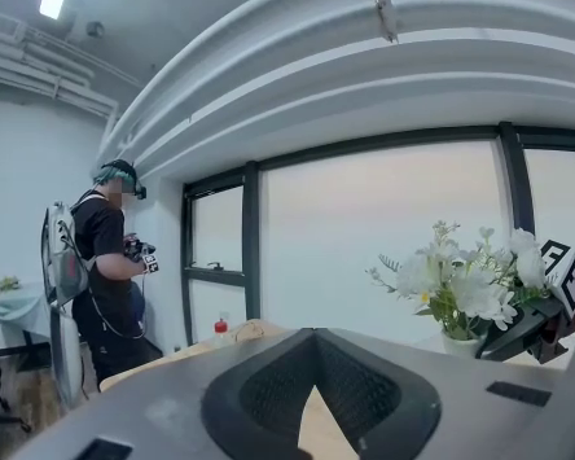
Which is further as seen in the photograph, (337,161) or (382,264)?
(337,161)

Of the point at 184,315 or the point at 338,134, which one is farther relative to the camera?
the point at 184,315

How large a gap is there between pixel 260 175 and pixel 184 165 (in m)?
0.63

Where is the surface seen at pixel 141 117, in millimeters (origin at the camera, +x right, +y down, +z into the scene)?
(-969, -733, 1048)

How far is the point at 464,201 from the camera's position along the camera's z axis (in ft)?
2.58

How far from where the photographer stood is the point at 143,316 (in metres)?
1.52

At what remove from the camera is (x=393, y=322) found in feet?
3.06

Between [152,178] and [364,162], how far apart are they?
1904 mm

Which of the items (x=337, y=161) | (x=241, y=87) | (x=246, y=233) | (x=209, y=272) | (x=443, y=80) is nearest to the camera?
(x=443, y=80)

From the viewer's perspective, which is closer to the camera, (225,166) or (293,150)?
(293,150)

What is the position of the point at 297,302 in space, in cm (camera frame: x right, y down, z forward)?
(5.8, 47.5, 123.3)

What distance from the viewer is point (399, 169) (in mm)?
968

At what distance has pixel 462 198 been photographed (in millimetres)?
789

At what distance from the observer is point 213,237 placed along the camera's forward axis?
167.4 cm

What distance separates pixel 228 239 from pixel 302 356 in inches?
61.44

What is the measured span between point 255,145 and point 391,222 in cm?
92.7

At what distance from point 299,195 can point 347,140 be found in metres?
0.46

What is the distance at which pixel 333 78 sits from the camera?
83.3 centimetres

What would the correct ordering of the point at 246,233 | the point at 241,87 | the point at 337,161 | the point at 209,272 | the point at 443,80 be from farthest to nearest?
the point at 209,272
the point at 246,233
the point at 337,161
the point at 241,87
the point at 443,80

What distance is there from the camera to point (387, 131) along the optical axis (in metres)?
0.94

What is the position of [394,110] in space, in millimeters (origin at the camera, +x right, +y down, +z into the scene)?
(487, -567, 755)

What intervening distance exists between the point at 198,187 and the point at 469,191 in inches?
79.78

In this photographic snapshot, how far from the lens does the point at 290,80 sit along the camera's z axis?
88.0 cm
